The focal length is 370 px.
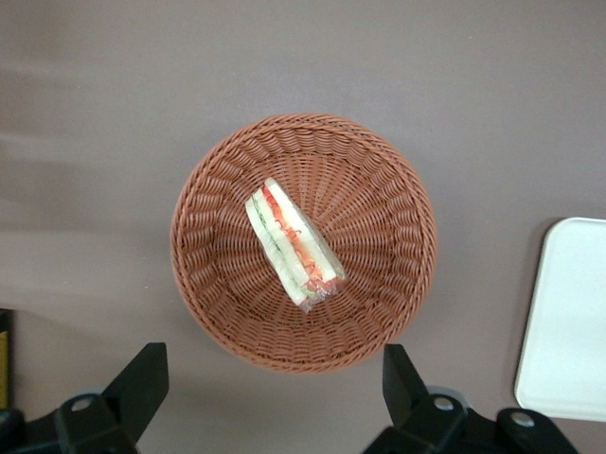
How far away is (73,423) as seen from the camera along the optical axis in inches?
3.78

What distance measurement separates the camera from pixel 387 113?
435 mm

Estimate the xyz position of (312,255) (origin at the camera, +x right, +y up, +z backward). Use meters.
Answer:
(0.007, -0.022, -0.344)

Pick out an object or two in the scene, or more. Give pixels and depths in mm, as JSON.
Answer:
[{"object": "tray", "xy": [568, 323], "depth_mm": 474}, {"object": "sandwich", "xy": [294, 247], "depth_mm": 352}, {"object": "basket", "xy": [379, 188], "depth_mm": 436}]

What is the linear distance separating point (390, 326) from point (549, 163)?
0.916ft

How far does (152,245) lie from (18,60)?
0.261 meters

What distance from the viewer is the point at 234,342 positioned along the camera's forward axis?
16.57 inches

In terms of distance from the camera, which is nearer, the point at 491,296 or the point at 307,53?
the point at 307,53

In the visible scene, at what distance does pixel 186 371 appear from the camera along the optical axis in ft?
1.589

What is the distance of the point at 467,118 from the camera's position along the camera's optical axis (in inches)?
17.19

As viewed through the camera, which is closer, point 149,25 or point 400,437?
point 400,437

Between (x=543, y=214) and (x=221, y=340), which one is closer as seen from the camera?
(x=221, y=340)

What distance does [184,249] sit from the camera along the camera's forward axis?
1.343 feet

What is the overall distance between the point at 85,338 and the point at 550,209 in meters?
0.615

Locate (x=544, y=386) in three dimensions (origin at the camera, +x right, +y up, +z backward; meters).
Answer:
(0.319, -0.206, -0.486)

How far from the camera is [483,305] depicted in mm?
472

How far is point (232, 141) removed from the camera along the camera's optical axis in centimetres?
38.2

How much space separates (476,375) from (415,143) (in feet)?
1.041
